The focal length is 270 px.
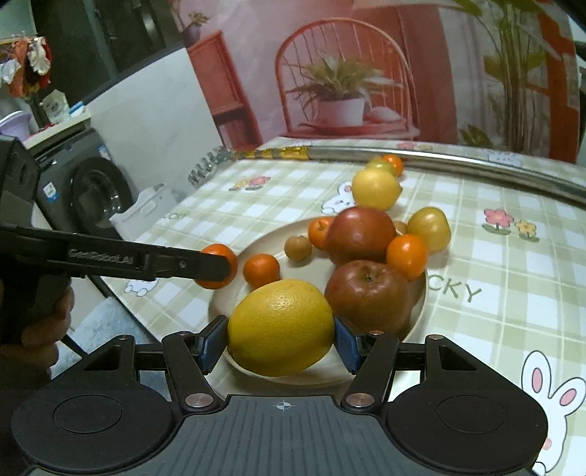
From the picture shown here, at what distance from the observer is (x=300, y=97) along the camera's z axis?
2.479ft

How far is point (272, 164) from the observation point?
0.569m

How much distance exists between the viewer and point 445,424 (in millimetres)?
43

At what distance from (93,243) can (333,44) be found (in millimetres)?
779

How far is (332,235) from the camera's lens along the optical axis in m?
0.247

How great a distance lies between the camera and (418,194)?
13.53 inches

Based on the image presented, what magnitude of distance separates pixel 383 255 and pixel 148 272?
0.187 m

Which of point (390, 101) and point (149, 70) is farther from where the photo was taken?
point (149, 70)

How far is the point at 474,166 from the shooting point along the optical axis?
0.323 metres

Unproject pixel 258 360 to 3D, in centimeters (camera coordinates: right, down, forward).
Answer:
(-1.0, 4.7, 11.8)

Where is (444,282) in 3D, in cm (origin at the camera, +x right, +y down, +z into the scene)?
(15.4, 2.4, 22.7)

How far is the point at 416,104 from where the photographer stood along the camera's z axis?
592 millimetres

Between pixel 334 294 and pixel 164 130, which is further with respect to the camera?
pixel 164 130

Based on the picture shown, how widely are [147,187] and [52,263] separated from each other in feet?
5.319

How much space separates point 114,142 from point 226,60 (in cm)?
96.8

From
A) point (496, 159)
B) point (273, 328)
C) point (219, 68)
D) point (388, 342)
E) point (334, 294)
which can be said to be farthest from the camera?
point (219, 68)

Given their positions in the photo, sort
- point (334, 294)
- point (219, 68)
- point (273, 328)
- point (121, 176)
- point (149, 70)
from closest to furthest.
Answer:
1. point (273, 328)
2. point (334, 294)
3. point (219, 68)
4. point (149, 70)
5. point (121, 176)

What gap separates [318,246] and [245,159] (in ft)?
1.482

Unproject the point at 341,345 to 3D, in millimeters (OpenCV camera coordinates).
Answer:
(26, 39, 114)

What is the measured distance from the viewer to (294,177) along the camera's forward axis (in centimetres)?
48.7

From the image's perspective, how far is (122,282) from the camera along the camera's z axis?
0.392 metres

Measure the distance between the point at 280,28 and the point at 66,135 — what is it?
4.114 ft

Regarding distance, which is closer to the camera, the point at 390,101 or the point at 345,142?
the point at 345,142
